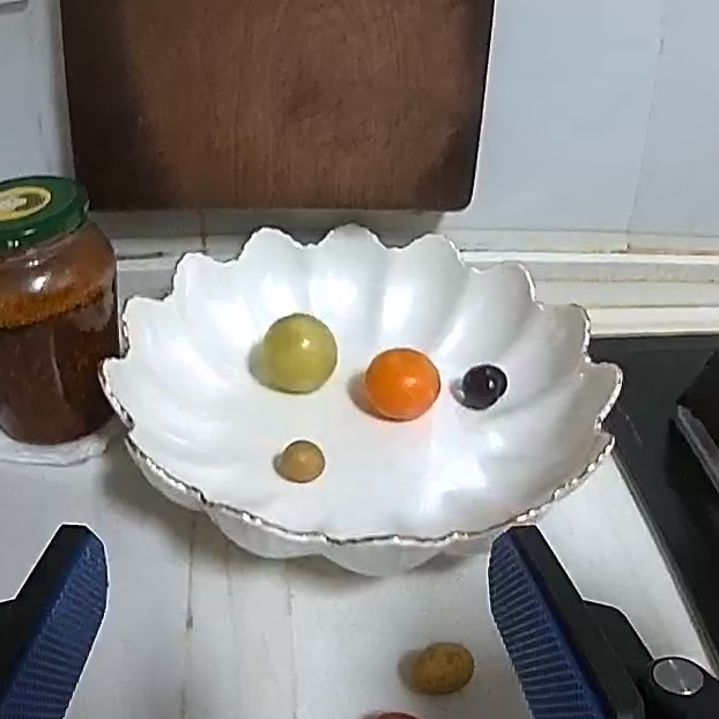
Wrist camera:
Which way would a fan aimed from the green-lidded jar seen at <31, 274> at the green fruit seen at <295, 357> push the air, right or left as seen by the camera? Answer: right
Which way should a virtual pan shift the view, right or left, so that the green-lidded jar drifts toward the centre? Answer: left
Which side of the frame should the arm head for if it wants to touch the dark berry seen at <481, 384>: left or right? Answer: right
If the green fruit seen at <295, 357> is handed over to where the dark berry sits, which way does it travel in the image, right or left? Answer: right
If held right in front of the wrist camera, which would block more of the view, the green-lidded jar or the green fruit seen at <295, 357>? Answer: the green-lidded jar
